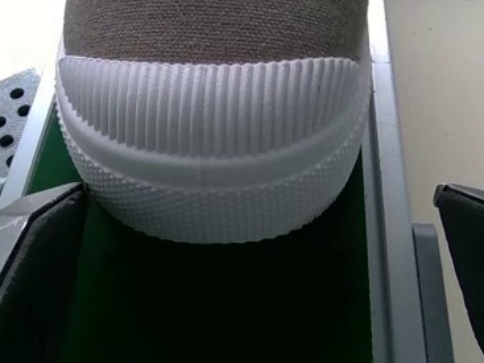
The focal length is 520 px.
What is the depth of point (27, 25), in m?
0.237
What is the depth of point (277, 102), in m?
0.078
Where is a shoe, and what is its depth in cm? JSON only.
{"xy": [214, 82], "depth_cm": 7.8}
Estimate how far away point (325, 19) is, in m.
0.081
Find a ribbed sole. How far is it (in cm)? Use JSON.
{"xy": [197, 153], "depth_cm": 8.0}
